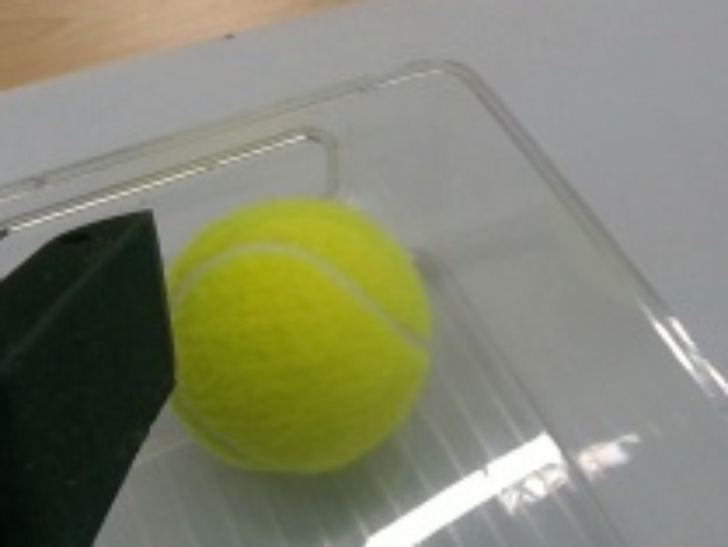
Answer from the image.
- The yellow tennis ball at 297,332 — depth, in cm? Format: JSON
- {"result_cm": 15.8}
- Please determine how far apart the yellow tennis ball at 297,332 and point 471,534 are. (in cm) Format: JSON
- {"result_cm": 7.6}
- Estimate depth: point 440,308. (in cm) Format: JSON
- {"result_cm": 23.2}
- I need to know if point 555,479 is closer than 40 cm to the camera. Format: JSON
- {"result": true}
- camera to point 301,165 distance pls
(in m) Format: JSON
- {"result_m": 0.260}
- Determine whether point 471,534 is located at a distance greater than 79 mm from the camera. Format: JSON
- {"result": true}
